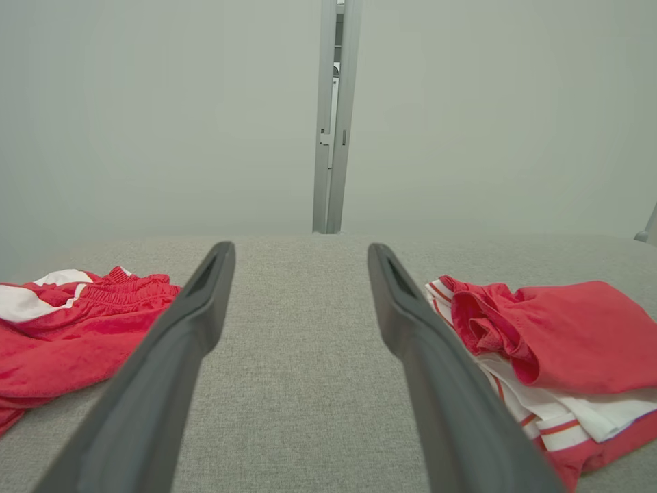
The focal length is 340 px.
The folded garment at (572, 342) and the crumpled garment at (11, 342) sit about 456 mm from each other.
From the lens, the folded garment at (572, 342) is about 286 mm away.
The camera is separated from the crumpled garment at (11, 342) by 243 mm.
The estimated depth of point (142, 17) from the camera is 620 mm.
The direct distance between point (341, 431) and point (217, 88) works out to 714 mm.
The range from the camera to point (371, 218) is 914 mm.
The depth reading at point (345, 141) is 810 mm.
